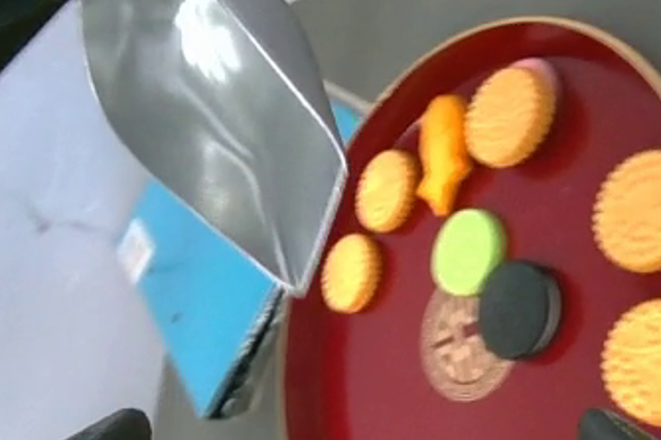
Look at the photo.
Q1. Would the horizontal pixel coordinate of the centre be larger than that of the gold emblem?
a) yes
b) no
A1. b)

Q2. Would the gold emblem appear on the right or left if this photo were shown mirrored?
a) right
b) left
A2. b)

